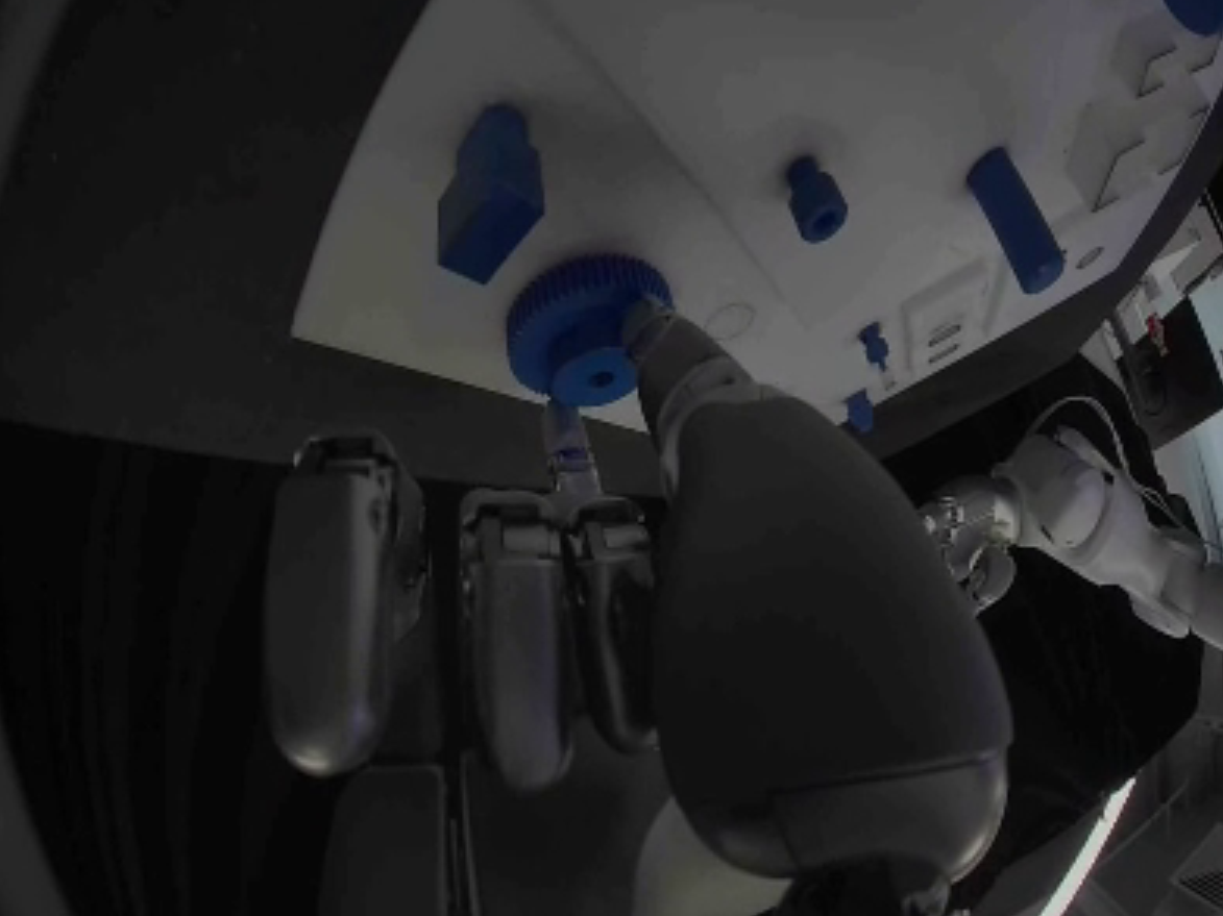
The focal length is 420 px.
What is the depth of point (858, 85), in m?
0.079
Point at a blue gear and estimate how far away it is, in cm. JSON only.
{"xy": [567, 323], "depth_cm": 12.6}
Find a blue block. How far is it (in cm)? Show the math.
Location: (495, 198)
Opposite edges: (465, 275), (523, 120)
Span in pixels = sqrt((523 - 465)**2 + (275 - 120)**2) = 165 px
Physical span ~ 2.9 cm
Distance from the camera = focal length * physical span / span in pixels = 420 * 2.9 / 165 = 7.4 cm
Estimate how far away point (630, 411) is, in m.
0.228
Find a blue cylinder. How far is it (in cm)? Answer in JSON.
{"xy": [1027, 239], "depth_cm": 9.5}
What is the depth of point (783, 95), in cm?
8.0
